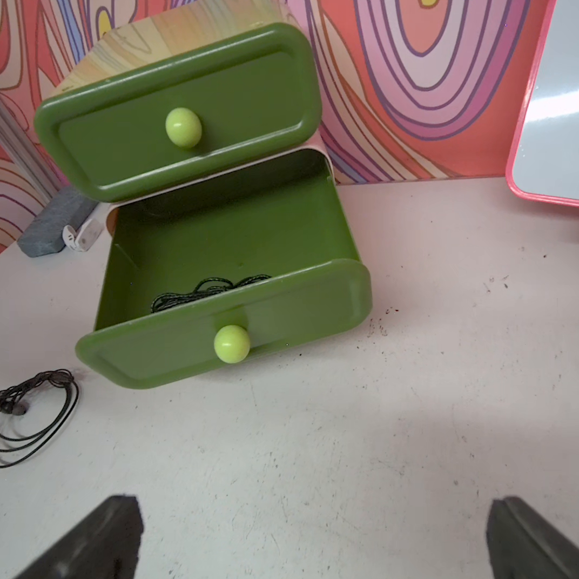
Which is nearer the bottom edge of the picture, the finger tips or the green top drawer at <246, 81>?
the finger tips
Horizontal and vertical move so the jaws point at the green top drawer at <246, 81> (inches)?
left by 2.2 inches, then up by 4.3 inches
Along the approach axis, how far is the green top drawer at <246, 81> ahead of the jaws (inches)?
9.4 inches
